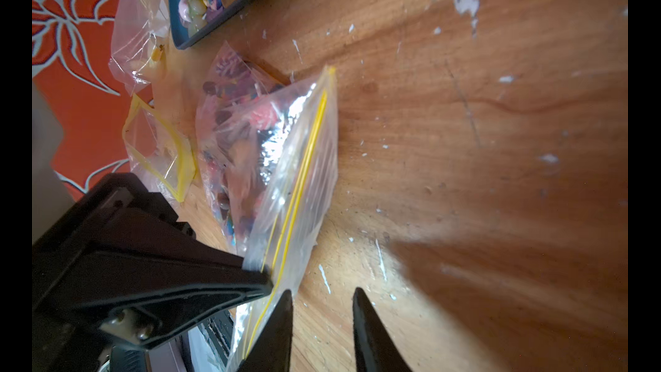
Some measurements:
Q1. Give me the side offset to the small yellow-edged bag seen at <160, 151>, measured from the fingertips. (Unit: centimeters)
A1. 25.3 cm to the left

